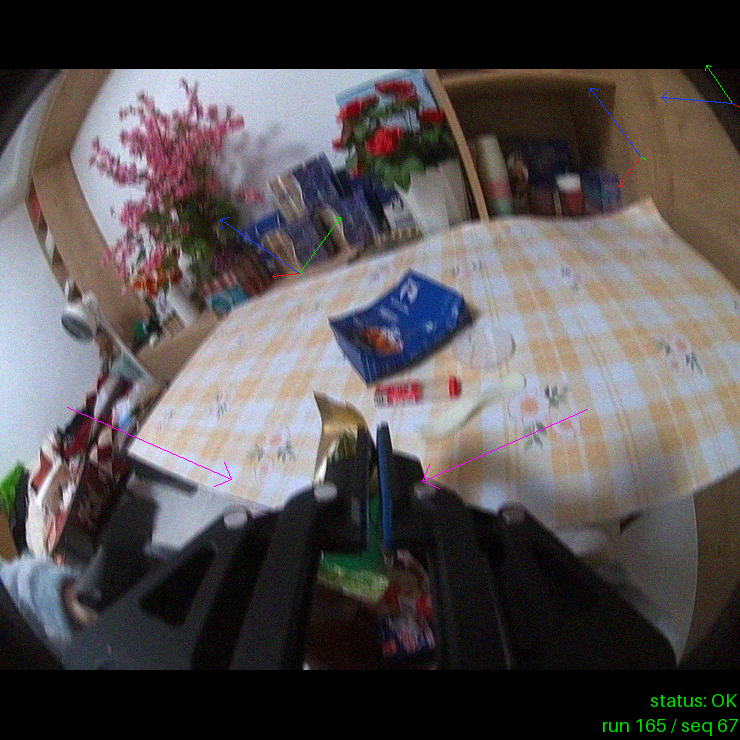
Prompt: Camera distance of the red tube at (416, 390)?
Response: Depth: 274 mm.

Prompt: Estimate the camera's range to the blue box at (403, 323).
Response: Estimated at 358 mm.

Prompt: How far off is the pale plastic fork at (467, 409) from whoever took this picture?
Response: About 243 mm from the camera.

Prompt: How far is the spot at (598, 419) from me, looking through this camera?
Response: It's 178 mm away.

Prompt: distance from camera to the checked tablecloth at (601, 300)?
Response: It's roughly 264 mm from the lens.

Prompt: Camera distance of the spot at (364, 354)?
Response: The spot at (364, 354) sits about 300 mm away.

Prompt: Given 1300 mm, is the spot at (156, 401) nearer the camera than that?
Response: Yep.

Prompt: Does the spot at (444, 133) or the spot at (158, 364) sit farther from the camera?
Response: The spot at (158, 364) is the farther one.

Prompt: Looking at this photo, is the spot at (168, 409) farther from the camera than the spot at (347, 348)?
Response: Yep.

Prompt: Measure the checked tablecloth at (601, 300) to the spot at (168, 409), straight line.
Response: My estimate is 786 mm.

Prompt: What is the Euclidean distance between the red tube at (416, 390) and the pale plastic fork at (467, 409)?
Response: It comes to 54 mm.

